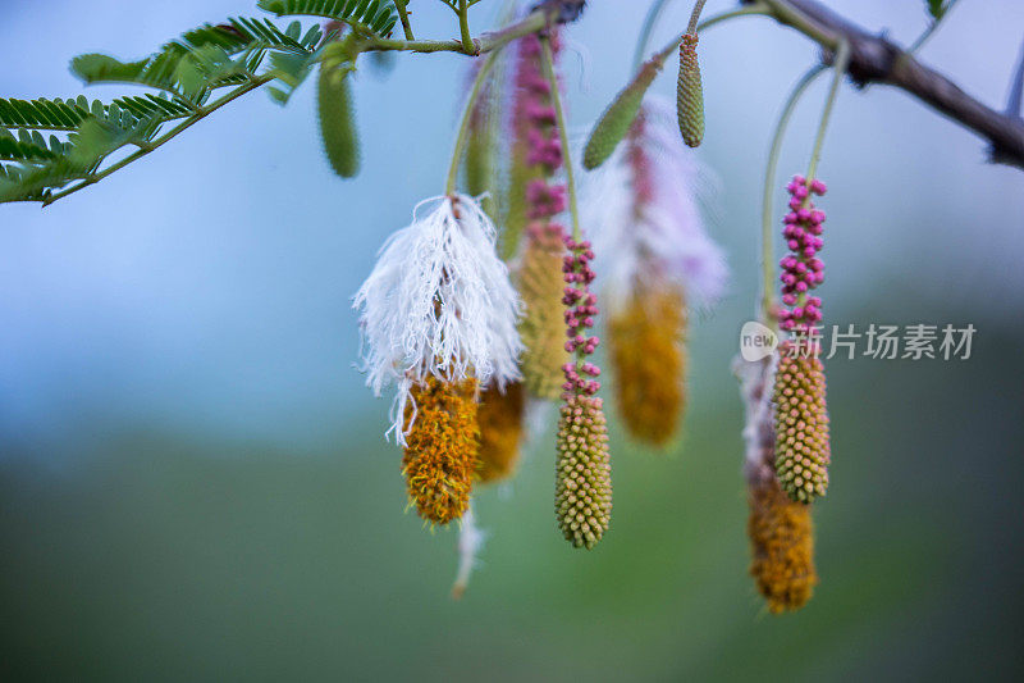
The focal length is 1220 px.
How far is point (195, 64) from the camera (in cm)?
15.5
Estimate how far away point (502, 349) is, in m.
0.191
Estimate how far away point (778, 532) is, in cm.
19.3
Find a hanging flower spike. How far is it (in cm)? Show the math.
Location: (539, 222)
Edge pixels: (531, 35), (549, 399)
Apparent size = √((549 − 531)² + (399 − 35)²) = 364 px
True size ≈ 5.8 cm
Depth = focal length × true size / apparent size = 1220 × 5.8 / 364 = 19.4 cm
